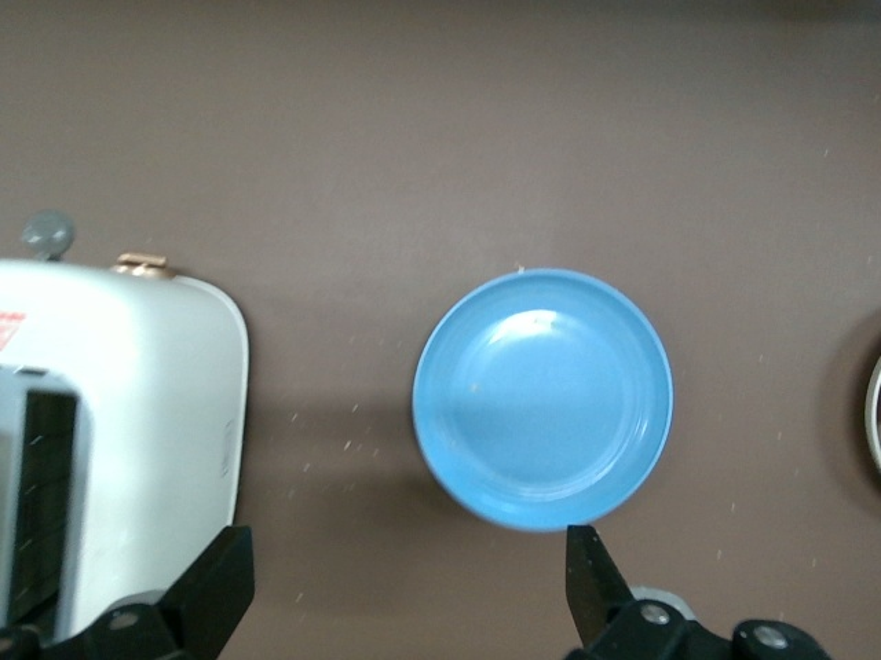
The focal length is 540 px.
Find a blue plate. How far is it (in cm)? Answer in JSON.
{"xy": [543, 388], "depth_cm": 42.1}
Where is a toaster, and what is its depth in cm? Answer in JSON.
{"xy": [124, 358], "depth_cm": 25.6}
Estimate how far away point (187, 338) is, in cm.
30.6
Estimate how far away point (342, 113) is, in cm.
41.3
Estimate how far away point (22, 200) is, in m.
0.401
